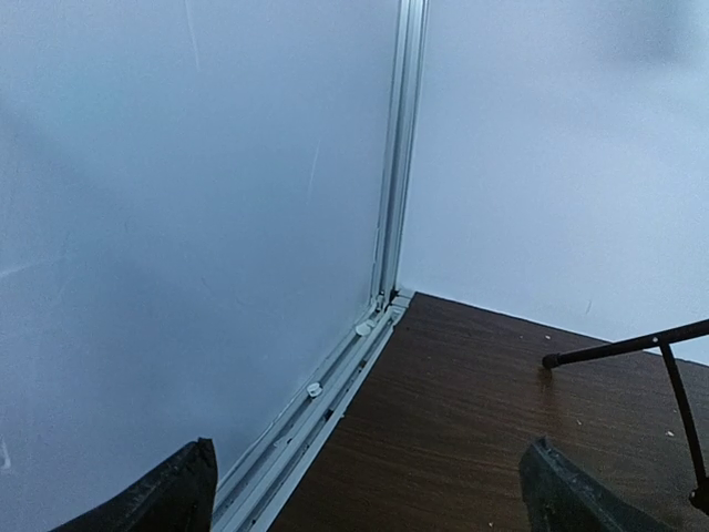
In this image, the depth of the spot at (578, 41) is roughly 0.36m.
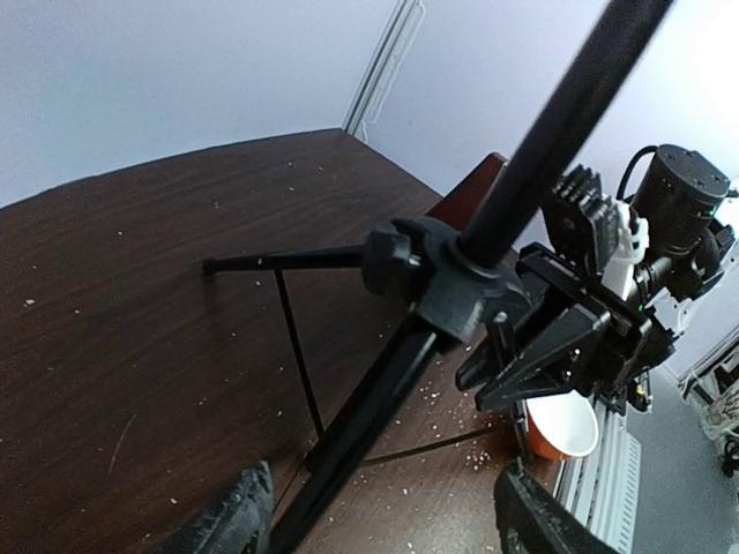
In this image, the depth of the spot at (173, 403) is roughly 0.28m.
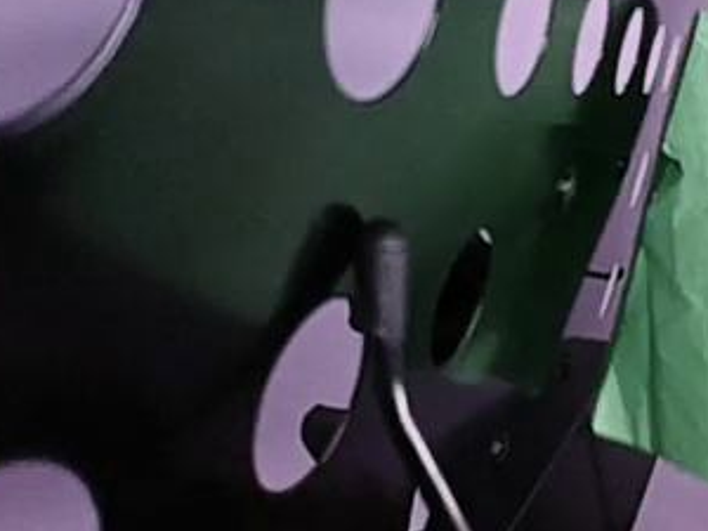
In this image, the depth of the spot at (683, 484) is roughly 0.92m.
